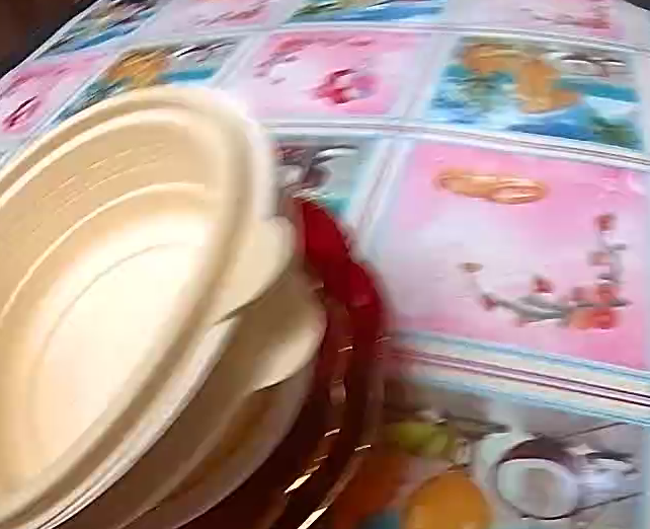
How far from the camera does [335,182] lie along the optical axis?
1.057ft

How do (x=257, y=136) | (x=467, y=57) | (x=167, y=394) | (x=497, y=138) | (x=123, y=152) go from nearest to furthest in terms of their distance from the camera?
(x=167, y=394)
(x=257, y=136)
(x=123, y=152)
(x=497, y=138)
(x=467, y=57)

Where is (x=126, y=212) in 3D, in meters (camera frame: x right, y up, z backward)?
(-0.071, 0.021, -0.217)

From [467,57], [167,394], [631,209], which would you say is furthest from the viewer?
[467,57]

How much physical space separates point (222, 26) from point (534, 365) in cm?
42.3

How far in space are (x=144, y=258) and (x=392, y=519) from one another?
12.2cm

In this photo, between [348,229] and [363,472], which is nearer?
[363,472]

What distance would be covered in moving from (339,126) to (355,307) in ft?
0.61

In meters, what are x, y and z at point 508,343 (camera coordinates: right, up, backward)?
(0.072, -0.029, -0.234)

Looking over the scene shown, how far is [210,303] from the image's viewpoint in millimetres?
124

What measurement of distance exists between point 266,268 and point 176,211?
0.304 feet

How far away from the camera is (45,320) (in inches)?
8.19

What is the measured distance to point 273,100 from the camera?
0.40 metres

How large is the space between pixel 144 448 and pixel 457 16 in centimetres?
43.9

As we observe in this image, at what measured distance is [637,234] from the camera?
10.43 inches

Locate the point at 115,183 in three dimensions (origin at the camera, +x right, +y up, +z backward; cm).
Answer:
(-7.3, 3.1, -21.2)

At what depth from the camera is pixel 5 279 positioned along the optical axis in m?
0.21

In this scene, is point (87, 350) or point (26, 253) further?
point (26, 253)

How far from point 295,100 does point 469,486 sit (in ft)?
0.90

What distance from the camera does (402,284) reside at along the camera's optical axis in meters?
0.26

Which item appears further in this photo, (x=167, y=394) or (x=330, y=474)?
(x=330, y=474)

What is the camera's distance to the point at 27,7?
1436 mm

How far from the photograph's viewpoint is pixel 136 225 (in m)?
0.22
